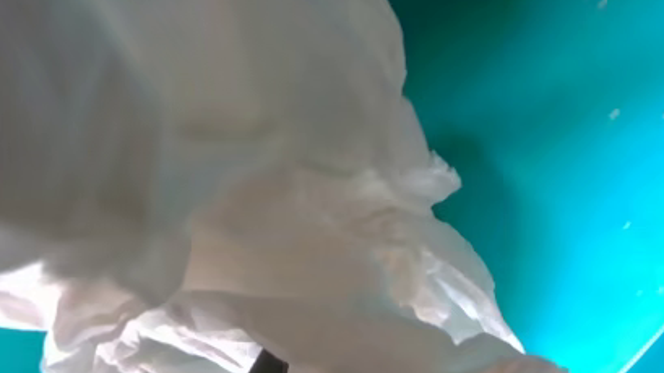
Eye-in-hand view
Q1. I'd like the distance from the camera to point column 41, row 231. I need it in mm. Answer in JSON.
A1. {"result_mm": 98}

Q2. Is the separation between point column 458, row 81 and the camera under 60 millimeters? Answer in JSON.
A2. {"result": false}

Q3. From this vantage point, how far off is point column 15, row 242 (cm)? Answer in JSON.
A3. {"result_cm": 9.8}

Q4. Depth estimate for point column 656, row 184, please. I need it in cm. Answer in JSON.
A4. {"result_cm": 9.2}

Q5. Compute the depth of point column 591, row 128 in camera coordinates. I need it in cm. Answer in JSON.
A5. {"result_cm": 8.7}

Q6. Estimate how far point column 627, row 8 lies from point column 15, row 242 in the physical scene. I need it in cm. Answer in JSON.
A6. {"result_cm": 11.1}

